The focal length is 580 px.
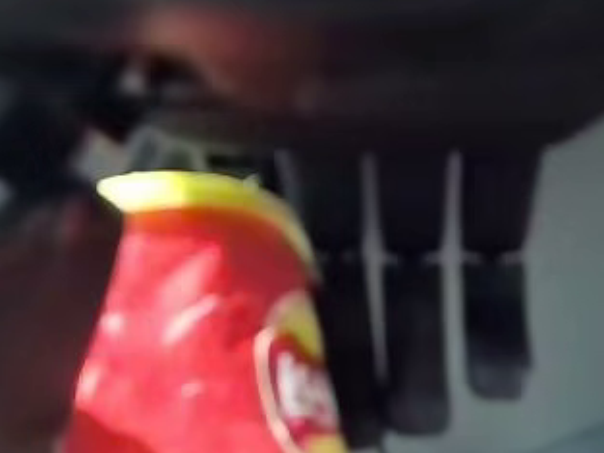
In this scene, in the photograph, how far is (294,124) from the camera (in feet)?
0.237

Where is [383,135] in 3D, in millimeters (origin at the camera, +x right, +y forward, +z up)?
(10, 73, 11)

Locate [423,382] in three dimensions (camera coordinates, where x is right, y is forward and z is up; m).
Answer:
(0.024, 0.111, -0.031)

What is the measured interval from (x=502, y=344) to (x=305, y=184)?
52 mm

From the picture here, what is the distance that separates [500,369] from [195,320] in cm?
6.4

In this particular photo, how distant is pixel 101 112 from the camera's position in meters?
0.065

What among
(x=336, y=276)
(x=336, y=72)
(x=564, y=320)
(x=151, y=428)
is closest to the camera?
(x=336, y=72)

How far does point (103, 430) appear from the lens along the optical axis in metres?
0.084

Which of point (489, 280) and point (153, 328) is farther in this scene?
point (489, 280)

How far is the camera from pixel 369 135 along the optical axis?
7.3 cm

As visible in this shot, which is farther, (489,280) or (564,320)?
(564,320)

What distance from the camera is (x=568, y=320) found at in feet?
1.147

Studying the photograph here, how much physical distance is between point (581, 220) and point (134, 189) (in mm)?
306

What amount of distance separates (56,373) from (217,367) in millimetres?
19

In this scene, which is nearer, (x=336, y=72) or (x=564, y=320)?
(x=336, y=72)

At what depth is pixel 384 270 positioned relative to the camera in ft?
0.380

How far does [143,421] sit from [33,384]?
0.015 m

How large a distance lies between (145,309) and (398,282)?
1.91 inches

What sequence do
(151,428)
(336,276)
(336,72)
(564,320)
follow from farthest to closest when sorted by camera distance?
(564,320)
(336,276)
(151,428)
(336,72)

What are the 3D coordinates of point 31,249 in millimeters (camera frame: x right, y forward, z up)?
(-27, 65, -3)

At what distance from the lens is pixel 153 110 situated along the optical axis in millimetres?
67

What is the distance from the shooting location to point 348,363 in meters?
0.112

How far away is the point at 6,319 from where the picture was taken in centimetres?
6.6
